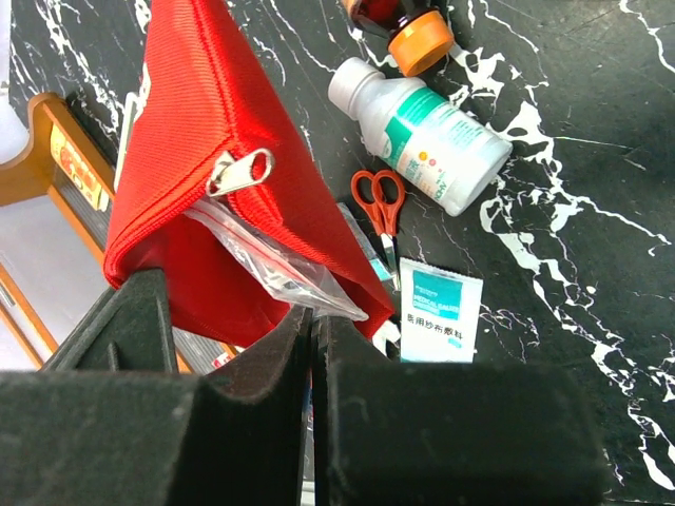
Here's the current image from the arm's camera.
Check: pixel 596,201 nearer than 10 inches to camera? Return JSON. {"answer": true}
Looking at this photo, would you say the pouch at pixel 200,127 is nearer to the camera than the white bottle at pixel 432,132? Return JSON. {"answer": true}
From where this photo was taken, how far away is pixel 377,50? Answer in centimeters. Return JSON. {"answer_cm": 24}
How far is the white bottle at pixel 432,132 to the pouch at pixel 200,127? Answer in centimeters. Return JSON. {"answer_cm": 12}
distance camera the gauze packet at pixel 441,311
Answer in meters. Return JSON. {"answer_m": 0.29}
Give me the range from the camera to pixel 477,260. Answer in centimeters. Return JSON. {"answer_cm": 26}
